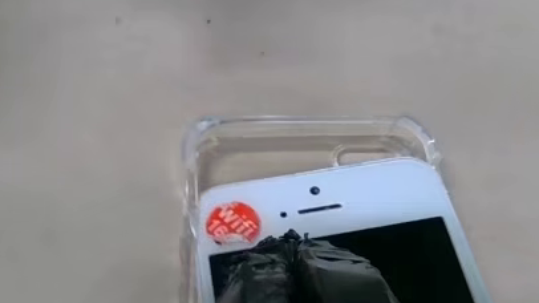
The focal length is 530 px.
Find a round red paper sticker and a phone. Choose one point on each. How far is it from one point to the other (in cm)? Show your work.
Round red paper sticker: at (232, 222), depth ≈ 11.4 cm
Phone: at (383, 209), depth ≈ 11.7 cm
Gap in the image plane ≈ 3.4 cm
Depth gap = 11.7 − 11.4 = 0.3 cm
Total distance = √(gap in the image plane² + depth gap²) = √(3.4² + 0.3²) = 3.4 cm
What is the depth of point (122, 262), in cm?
11.1
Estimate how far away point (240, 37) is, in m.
0.134
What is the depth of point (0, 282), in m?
0.108
